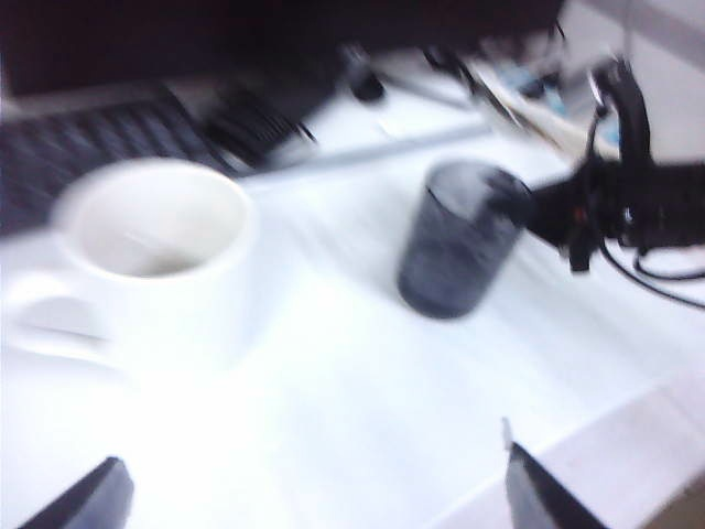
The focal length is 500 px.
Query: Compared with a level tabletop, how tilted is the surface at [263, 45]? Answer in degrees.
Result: 87°
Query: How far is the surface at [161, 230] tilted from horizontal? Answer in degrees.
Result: 84°
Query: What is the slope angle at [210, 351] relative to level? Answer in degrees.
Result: 86°
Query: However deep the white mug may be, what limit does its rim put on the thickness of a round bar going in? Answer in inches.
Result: 3.1 in
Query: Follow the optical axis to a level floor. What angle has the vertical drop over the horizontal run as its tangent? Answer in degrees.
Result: 47°
